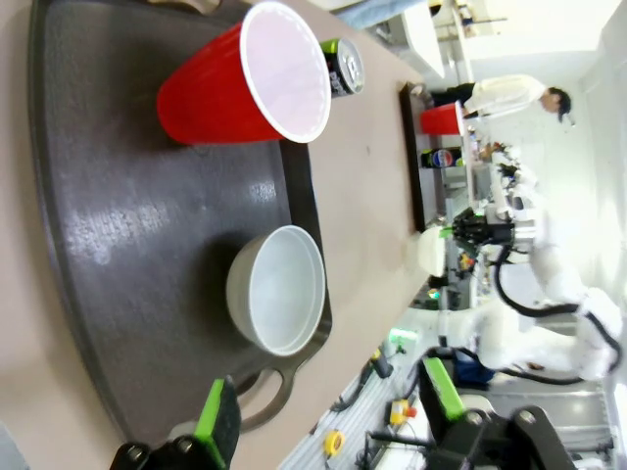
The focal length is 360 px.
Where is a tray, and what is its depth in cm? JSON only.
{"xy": [149, 215], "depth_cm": 24.1}
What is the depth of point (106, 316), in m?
0.208
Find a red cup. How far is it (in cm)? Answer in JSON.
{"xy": [220, 105], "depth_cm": 19.9}
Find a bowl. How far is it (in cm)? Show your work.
Location: (275, 283)
Opposite edges: (275, 230), (275, 354)
Apparent size = 354 - 230 = 124 px
Physical size: about 11.1 cm
Depth = focal length * physical size / apparent size = 360 * 11.1 / 124 = 32.2 cm
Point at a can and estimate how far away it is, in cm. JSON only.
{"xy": [345, 64], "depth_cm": 32.8}
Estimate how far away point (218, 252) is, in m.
0.303
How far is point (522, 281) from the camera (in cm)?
244.4
